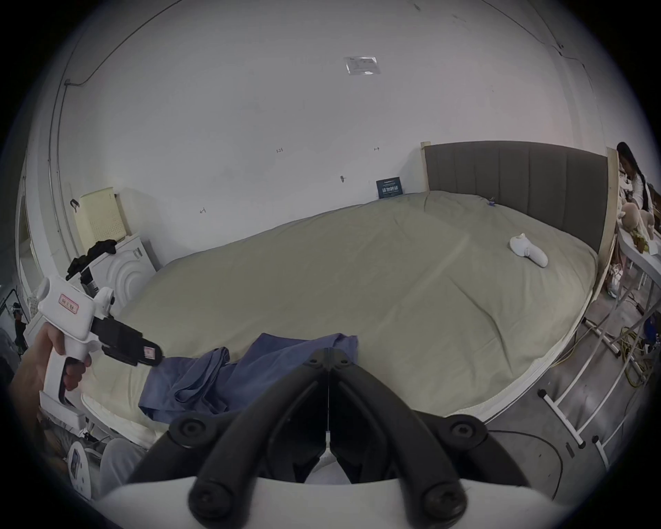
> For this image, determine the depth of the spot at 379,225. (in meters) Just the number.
0.75
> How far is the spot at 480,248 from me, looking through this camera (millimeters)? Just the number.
435
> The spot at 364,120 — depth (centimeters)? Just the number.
103
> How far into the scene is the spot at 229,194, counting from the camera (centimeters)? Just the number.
113
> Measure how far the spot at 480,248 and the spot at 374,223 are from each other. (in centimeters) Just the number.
43
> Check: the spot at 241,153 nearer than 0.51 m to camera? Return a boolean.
False
